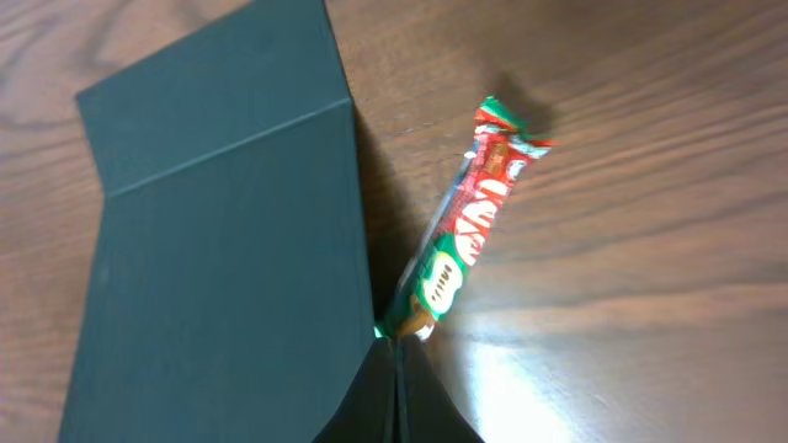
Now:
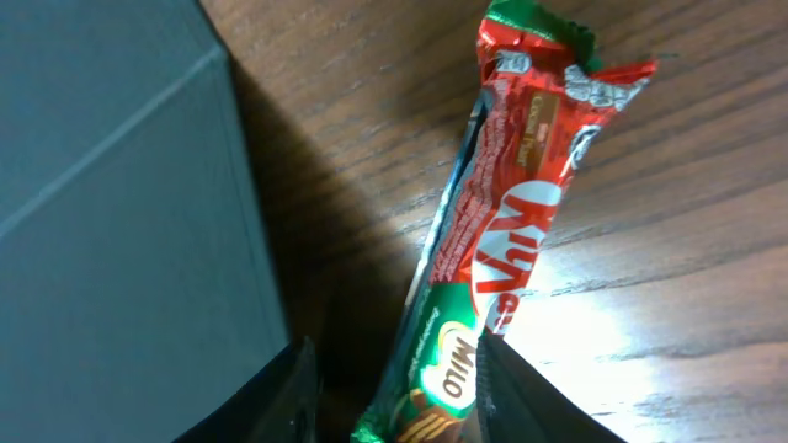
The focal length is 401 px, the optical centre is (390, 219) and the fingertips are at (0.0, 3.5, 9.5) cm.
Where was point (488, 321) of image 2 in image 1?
[463, 255]
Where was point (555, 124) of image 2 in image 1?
[506, 157]
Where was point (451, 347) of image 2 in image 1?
[440, 270]
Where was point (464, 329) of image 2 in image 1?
[450, 259]
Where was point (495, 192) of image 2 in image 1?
[475, 184]
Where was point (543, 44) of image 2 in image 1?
[505, 124]
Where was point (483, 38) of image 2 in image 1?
[479, 116]
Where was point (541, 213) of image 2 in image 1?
[496, 198]
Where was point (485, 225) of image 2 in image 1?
[468, 201]
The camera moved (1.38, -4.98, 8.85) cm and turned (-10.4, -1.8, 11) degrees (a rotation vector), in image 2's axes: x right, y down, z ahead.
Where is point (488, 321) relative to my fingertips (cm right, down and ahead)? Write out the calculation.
In image 1: (463, 255)
Lens distortion: small
Without the rotation = (463, 255) rotated by (10.4, 1.8, -11) degrees = (475, 166)
Disparity in y = 166 - 321 = -155 px
Pixels from centre = 166 - 219 = -53 px
Depth = (focal length * move down - pixels from centre * move ahead) / disparity = (401 * (-4.98) - (-53) * 8.85) / (-155) = (-1996.98 - (-469.05)) / (-155) = -1527.93 / (-155) = 9.9 cm
Right of the camera = (x - centre x) * depth / focal length = (488 - 390) * 9.9 / 401 = 2.4 cm
Down from the camera = (y - centre y) * depth / focal length = (321 - 219) * 9.9 / 401 = 2.5 cm
Offset = (right, down, depth) - fingertips = (2.4, 2.5, 9.9) - (0.0, 3.5, 9.5) = (2.4, -1.0, 0.4) cm
Is that point where the fingertips would close? maybe
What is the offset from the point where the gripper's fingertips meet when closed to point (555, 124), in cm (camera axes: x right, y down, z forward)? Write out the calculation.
In image 1: (506, 157)
Lens distortion: small
Without the rotation = (506, 157) rotated by (10.4, 1.8, -11) degrees = (504, 55)
Disparity in y = 55 - 124 = -69 px
Pixels from centre = 55 - 219 = -164 px
Depth = (focal length * move down - pixels from centre * move ahead) / disparity = (401 * (-4.98) - (-164) * 8.85) / (-69) = (-1996.98 - (-1451.4)) / (-69) = -545.58 / (-69) = 7.9 cm
Right of the camera = (x - centre x) * depth / focal length = (555 - 390) * 7.9 / 401 = 3.3 cm
Down from the camera = (y - centre y) * depth / focal length = (124 - 219) * 7.9 / 401 = -1.9 cm
Offset = (right, down, depth) - fingertips = (3.3, -1.9, 7.9) - (0.0, 3.5, 9.5) = (3.3, -5.4, -1.6) cm
Is that point where the fingertips would close? no
